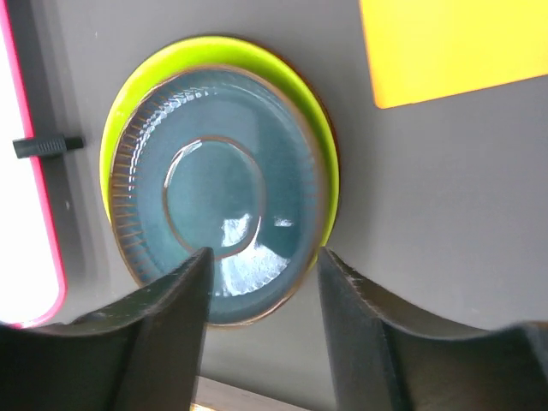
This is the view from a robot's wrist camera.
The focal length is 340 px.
**Question:** Depth of the teal plate located at (214, 193) from the viewer?
**Answer:** 0.202 meters.

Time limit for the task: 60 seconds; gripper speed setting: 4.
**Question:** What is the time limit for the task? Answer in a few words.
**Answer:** 60 seconds

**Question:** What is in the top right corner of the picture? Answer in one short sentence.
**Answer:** It is a flat yellow object with a rounded corner.

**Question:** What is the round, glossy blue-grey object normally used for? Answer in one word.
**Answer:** Eating

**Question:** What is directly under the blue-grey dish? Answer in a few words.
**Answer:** A lime green plate

